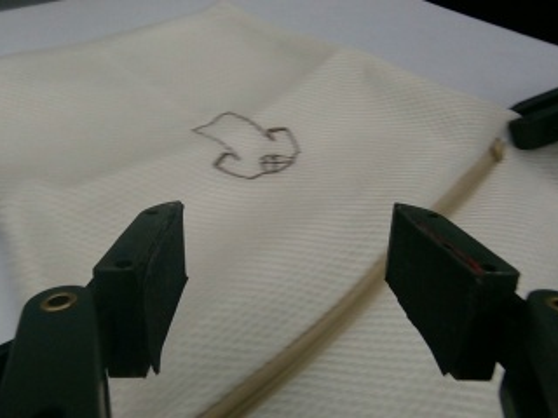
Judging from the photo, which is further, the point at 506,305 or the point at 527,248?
the point at 527,248

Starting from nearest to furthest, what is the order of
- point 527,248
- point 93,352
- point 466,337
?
point 93,352 < point 466,337 < point 527,248

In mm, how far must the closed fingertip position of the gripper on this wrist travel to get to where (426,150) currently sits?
184

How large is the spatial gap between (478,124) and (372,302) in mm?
171

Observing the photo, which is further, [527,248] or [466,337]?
[527,248]

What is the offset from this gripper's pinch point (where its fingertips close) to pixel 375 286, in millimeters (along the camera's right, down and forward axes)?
(44, 29, 68)

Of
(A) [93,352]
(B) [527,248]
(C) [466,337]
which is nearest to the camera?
(A) [93,352]

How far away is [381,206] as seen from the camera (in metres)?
0.219

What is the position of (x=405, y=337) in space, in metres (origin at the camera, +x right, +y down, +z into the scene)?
(0.054, 0.056, 0.168)

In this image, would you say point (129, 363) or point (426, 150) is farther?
point (426, 150)

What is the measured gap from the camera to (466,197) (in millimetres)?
239

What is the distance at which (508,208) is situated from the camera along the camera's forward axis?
0.780 ft

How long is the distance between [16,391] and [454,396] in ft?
0.515

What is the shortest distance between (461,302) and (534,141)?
0.239m

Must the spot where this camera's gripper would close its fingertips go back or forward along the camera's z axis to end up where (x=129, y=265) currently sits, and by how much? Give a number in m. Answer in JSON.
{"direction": "back", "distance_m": 0.044}

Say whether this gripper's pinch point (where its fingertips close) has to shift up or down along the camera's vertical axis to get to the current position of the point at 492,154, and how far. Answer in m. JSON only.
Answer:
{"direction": "up", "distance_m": 0.045}

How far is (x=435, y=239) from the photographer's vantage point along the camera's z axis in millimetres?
84

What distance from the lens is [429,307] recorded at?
0.085 meters

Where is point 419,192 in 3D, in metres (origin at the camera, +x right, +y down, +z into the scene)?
(0.083, -0.010, 0.232)

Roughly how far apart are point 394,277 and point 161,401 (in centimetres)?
9.9

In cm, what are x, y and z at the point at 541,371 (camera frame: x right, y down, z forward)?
(3.9, 2.4, 5.9)

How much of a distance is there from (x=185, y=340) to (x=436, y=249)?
109 millimetres

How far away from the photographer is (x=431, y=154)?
260 mm

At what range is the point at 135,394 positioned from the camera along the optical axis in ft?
0.456

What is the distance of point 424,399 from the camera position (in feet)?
0.498

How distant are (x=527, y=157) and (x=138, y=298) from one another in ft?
0.951

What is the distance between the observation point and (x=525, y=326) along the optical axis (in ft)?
0.221
